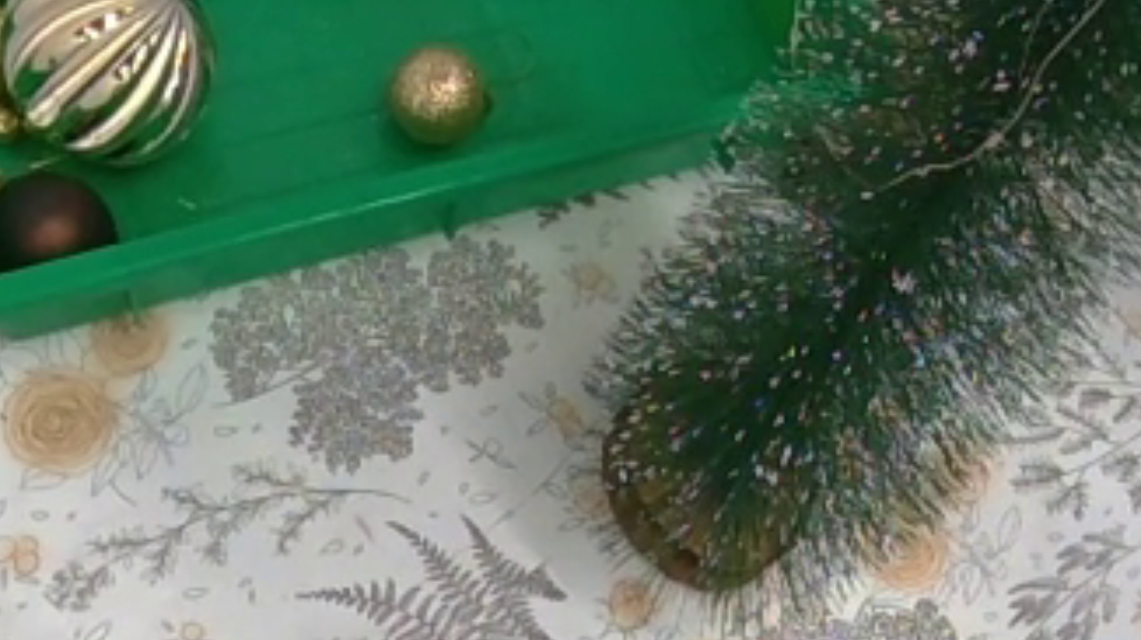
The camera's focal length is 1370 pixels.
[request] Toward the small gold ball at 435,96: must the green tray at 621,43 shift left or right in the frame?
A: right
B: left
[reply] B: left
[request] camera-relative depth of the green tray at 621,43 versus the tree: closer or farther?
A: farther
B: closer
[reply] A: farther
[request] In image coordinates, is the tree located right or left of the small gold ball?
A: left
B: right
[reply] B: right
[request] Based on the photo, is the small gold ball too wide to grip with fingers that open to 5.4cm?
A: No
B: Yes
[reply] A: No
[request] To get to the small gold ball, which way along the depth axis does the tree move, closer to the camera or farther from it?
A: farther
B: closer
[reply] A: farther
